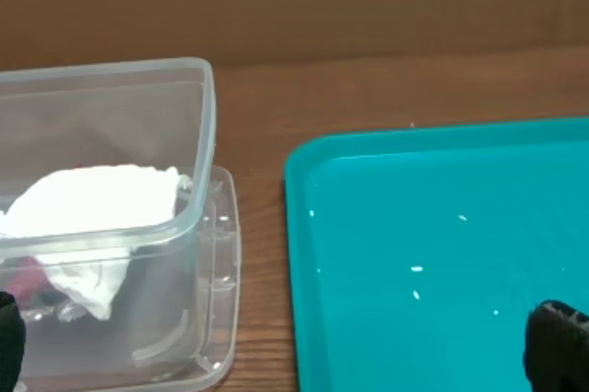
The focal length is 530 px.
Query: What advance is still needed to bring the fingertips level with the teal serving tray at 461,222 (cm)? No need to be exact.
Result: 22 cm
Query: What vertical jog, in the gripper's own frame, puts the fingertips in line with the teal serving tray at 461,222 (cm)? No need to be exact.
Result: down by 14 cm
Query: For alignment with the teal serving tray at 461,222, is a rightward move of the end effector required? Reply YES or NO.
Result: YES
